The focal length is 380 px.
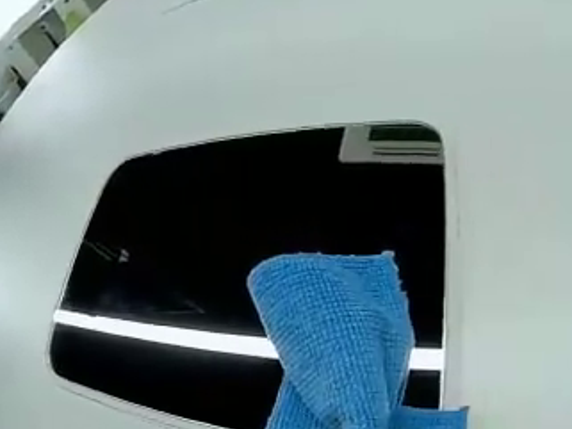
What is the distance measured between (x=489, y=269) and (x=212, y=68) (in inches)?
10.53

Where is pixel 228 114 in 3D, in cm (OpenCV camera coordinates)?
(-4.0, -7.0, 25.3)

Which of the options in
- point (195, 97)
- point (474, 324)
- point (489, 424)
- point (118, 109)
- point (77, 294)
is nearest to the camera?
point (489, 424)

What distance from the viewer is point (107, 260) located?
8.49 inches

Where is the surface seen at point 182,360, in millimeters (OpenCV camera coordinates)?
(-50, 65, 160)

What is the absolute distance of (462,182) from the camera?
165mm

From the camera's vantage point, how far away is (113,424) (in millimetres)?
160

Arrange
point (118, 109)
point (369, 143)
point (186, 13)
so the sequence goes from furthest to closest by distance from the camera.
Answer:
point (186, 13), point (118, 109), point (369, 143)

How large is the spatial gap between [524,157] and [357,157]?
8.7 cm

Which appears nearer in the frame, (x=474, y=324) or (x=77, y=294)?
(x=474, y=324)

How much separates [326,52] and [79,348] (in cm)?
25.7

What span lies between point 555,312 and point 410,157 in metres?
0.10

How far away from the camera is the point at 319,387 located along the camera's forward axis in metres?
0.10

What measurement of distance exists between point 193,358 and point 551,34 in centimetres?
32.2

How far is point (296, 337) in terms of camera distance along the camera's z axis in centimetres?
11.6

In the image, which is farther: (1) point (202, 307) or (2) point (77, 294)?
(2) point (77, 294)

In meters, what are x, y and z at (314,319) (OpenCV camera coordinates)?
(0.009, 0.033, 0.115)

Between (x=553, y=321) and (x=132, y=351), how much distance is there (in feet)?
0.65

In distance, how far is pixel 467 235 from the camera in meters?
0.15

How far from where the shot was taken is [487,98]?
0.19m

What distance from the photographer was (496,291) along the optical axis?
133mm

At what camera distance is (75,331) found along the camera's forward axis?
0.645 ft
